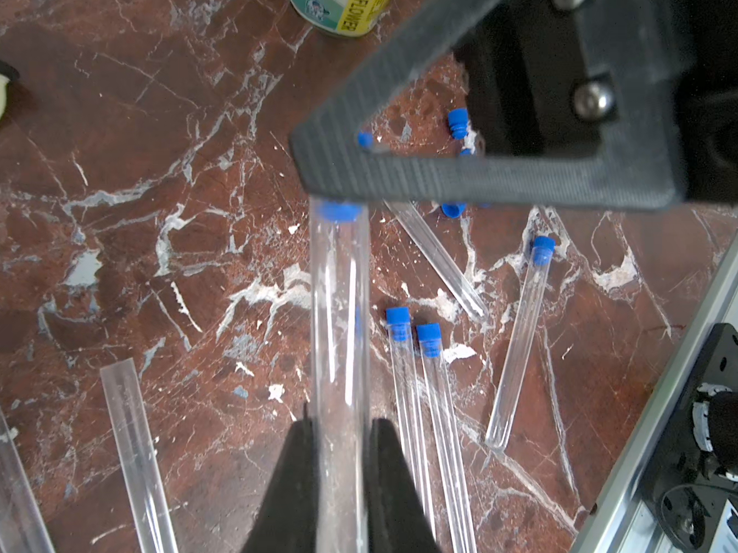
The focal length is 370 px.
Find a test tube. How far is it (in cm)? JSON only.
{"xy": [530, 299], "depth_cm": 29.9}
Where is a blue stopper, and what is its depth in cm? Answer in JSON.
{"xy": [541, 244], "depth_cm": 30.3}
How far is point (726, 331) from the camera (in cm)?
36.1
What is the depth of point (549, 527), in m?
0.262
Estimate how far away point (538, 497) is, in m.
0.264
